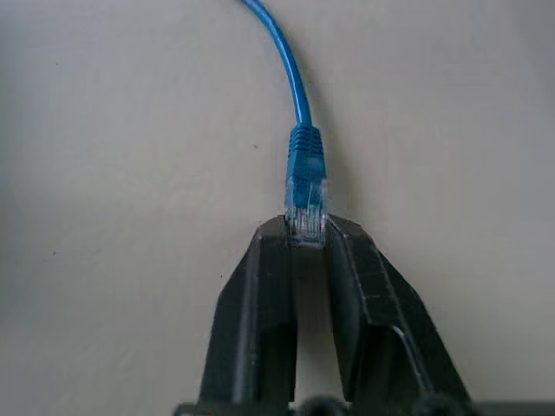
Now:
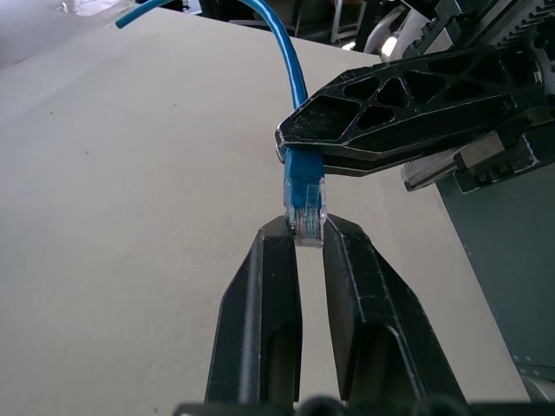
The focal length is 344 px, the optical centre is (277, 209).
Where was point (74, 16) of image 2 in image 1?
out of view
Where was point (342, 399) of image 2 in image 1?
on the gripper
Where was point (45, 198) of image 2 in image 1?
out of view
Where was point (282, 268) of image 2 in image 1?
on the gripper
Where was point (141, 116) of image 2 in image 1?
out of view
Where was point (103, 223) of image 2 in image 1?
out of view
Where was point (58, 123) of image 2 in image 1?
out of view
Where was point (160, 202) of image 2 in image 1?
out of view
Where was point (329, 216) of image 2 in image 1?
on the gripper
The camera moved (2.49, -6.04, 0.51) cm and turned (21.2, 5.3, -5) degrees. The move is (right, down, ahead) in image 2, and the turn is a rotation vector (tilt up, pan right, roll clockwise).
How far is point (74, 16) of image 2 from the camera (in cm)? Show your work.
In image 1: out of view, so can't triangulate
Estimated depth ≈ 43.1 cm
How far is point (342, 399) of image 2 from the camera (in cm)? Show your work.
In image 1: it moves with the camera, so can't triangulate
Estimated depth ≈ 7.0 cm
